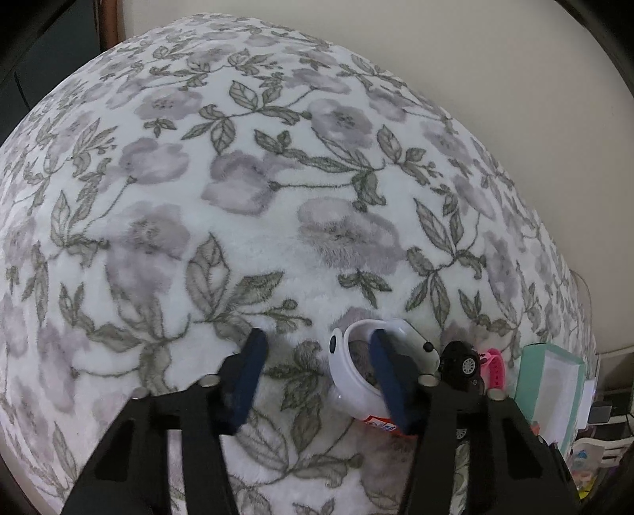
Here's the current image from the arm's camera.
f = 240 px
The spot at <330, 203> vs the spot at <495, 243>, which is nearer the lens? The closer one is the spot at <330, 203>.
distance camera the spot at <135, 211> Roughly 124 millimetres from the viewpoint.
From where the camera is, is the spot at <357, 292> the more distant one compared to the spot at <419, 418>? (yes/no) Yes.
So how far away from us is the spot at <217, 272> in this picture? It's about 129 millimetres away.
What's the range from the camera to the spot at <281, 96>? Its depth is about 185 millimetres.
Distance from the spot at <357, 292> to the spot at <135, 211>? About 155 millimetres, straight-line.
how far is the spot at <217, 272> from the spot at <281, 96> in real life 177 millimetres
